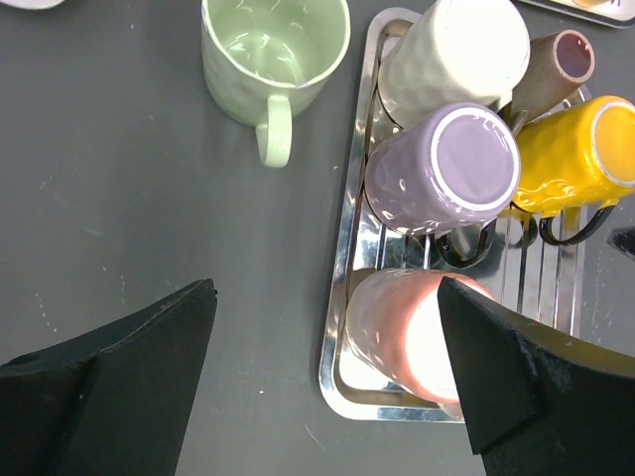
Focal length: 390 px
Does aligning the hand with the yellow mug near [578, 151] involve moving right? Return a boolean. True
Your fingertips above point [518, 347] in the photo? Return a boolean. True.
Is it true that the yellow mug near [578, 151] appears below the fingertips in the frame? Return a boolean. False.
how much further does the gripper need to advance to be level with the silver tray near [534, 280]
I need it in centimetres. 13.0 cm.
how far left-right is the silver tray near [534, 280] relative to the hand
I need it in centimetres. 20.3 cm to the right.
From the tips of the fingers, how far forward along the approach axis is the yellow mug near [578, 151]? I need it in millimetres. 161 mm.
